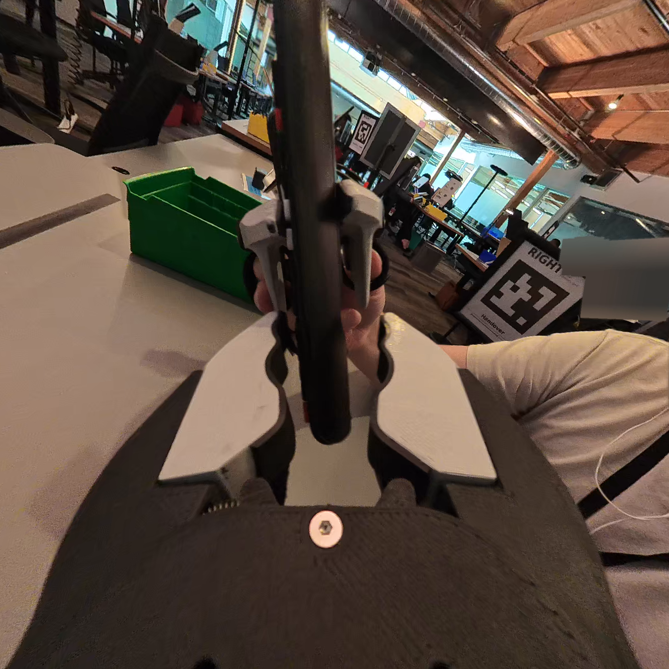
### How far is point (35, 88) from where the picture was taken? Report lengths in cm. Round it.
around 252 centimeters

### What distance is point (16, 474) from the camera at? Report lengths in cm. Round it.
around 19 centimeters

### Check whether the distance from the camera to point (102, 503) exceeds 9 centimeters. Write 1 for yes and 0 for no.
0

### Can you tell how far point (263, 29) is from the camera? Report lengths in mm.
around 4904 millimeters

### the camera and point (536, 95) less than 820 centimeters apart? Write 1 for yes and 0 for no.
1

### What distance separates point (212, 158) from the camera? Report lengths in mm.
around 1122 millimeters

